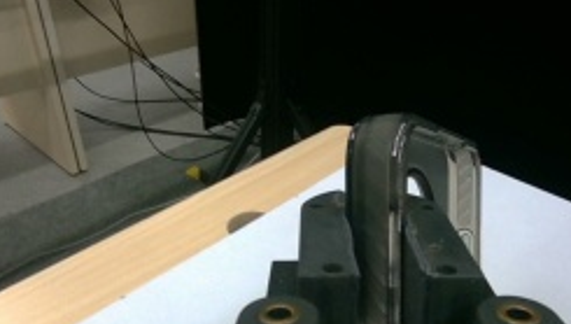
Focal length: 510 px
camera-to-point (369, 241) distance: 92 millimeters
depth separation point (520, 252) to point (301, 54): 1040 millimeters
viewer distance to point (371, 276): 90 millimeters
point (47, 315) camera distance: 413 millimeters
